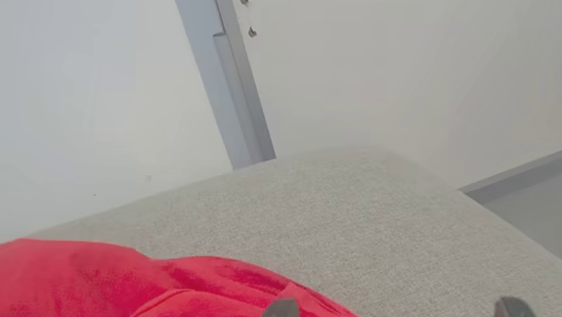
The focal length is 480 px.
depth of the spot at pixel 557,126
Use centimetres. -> The depth is 91.7 centimetres.
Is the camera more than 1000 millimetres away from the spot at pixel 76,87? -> No.
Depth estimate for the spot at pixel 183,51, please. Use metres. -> 0.628 metres from the camera.
